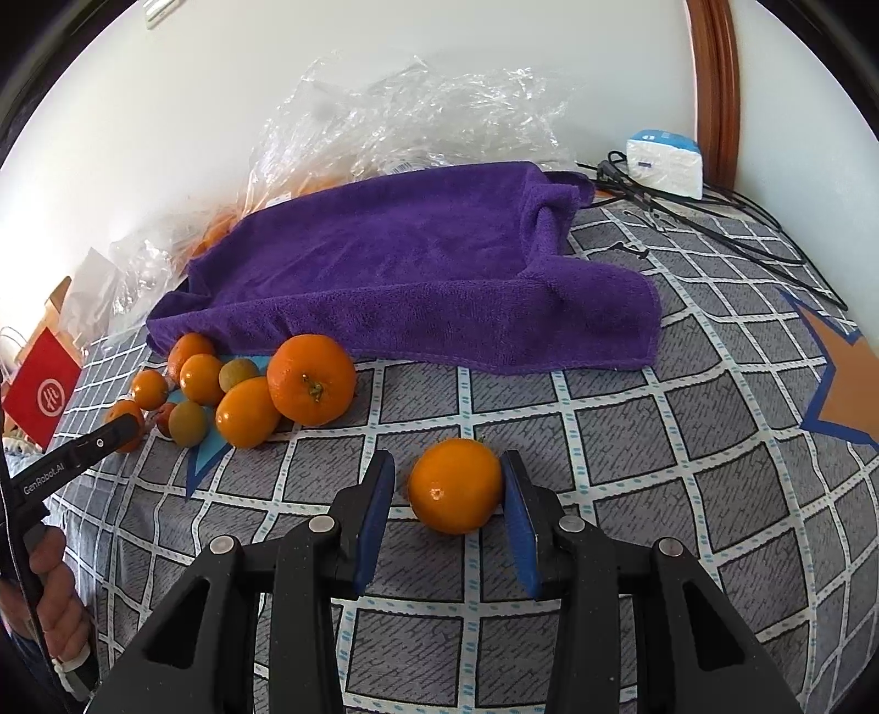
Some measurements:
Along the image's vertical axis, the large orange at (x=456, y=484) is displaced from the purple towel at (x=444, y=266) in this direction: down.
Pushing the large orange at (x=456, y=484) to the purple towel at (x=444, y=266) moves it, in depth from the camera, farther
